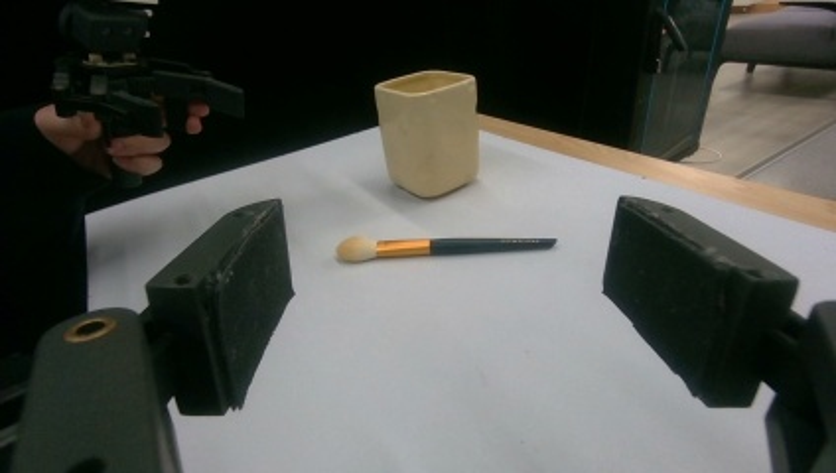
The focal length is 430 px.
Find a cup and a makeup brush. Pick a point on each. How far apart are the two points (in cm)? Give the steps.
Cup: pixel (424, 101), depth ≈ 39.0 cm
Makeup brush: pixel (357, 249), depth ≈ 36.0 cm
Offset across the image ≈ 14.5 cm
Depth offset = 39.0 − 36.0 = 3.0 cm
Straight-line distance = √(offset across the image² + depth offset²) = √(14.5² + 3.0²) = 14.8 cm
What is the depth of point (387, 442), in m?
0.219
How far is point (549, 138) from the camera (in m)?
0.607
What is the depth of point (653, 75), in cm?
146.6
